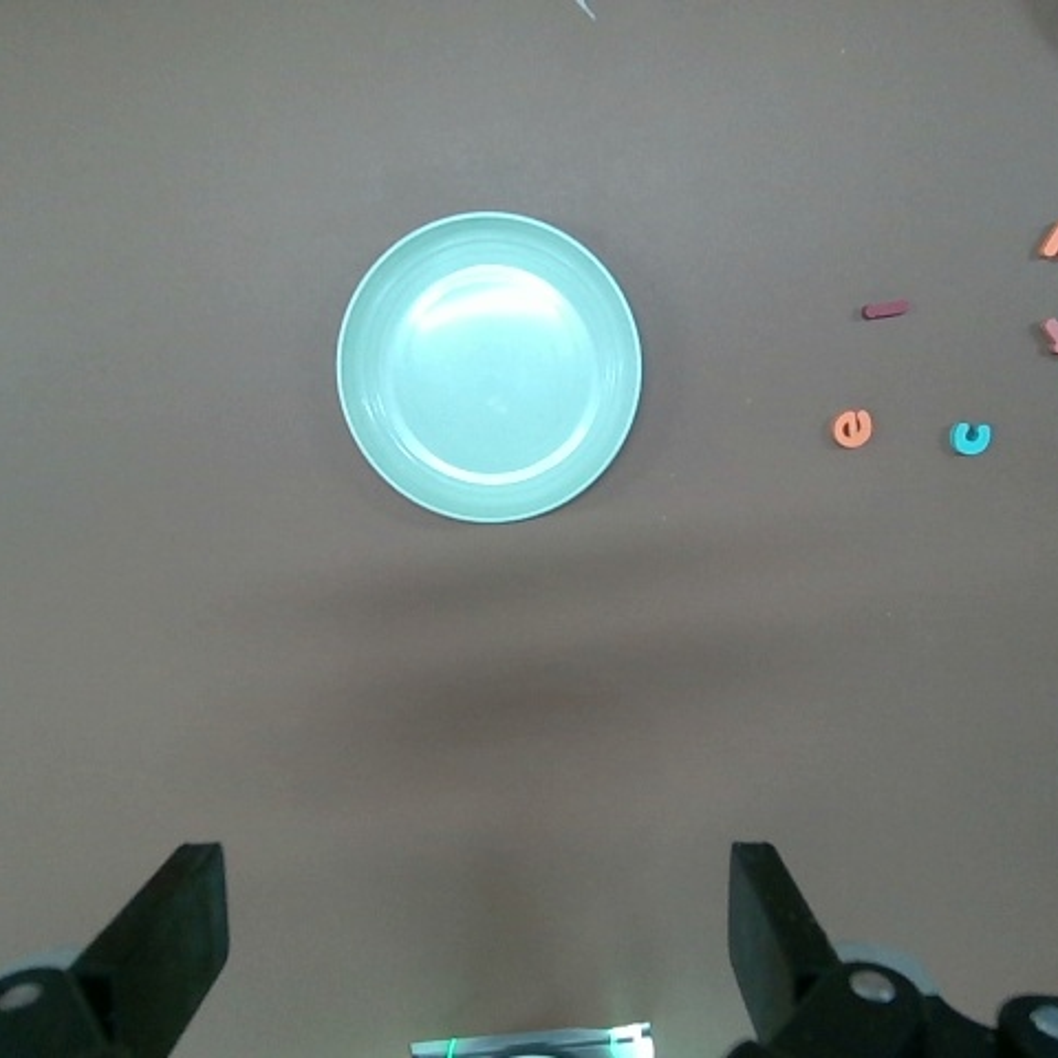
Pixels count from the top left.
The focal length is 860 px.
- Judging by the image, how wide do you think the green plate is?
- ~196 mm
